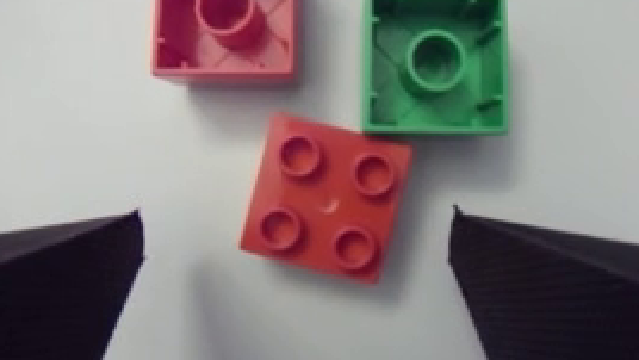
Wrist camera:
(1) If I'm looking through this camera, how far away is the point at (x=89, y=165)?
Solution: 5.4 inches
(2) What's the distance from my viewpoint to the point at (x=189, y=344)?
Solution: 5.4 inches
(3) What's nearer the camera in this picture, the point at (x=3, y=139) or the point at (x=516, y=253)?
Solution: the point at (x=516, y=253)
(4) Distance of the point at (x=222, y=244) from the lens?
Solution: 5.4 inches
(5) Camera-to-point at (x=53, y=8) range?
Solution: 5.3 inches
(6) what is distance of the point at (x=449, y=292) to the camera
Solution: 5.3 inches
